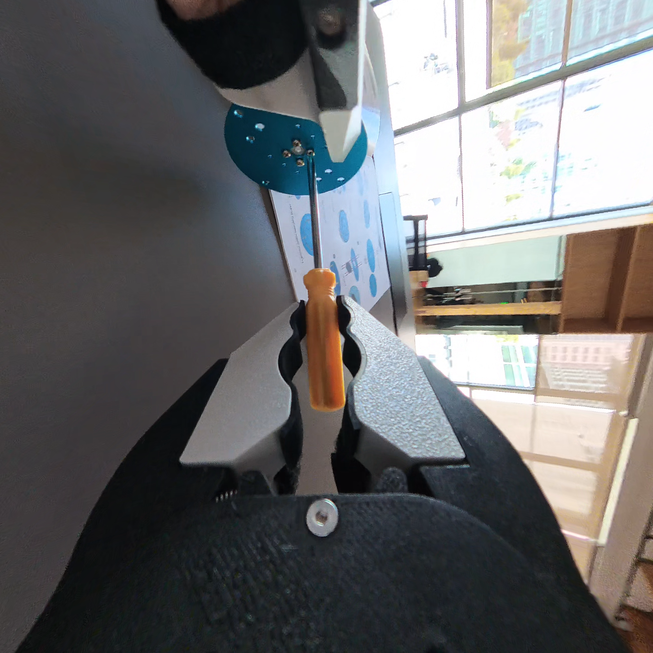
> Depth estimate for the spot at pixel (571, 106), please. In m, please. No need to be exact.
2.39 meters
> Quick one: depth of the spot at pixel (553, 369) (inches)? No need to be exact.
129 inches
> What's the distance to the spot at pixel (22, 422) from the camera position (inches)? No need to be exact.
4 inches
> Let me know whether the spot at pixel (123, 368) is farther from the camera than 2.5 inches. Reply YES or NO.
YES
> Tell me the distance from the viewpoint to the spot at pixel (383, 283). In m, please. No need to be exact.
0.48 meters
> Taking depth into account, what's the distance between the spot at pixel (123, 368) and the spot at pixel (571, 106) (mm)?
3717 millimeters
